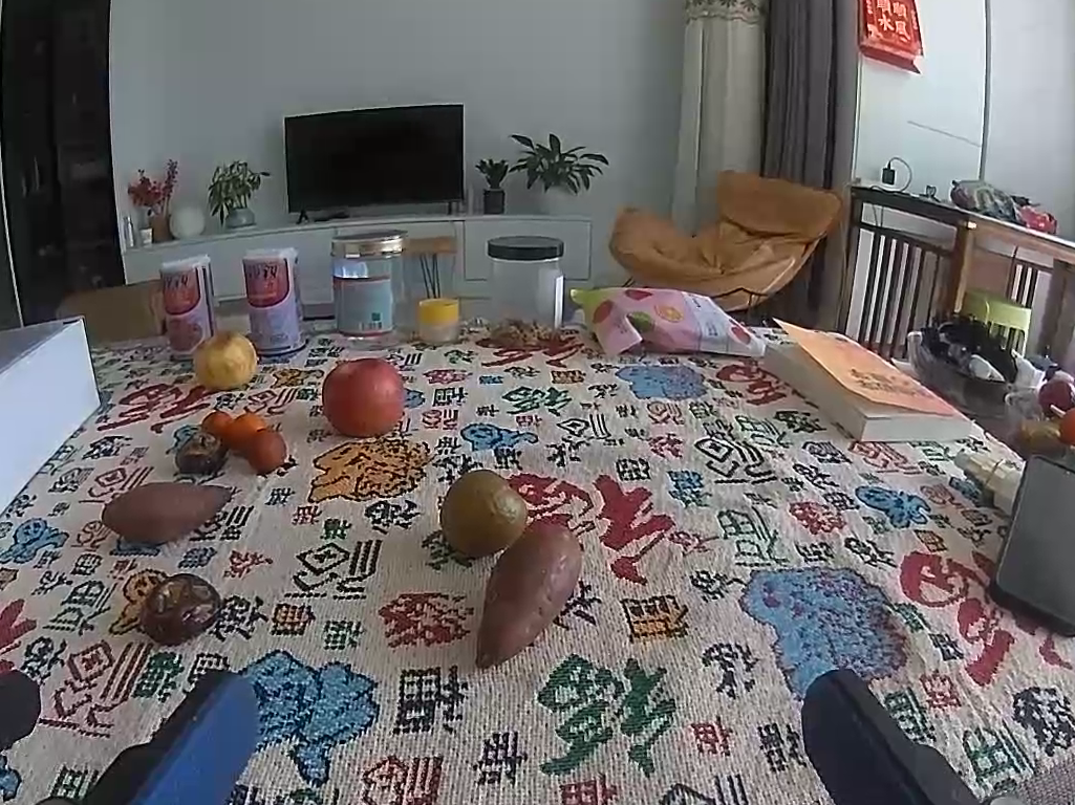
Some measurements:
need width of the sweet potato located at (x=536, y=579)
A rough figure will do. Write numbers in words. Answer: Four centimetres.
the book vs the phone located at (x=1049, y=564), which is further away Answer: The book.
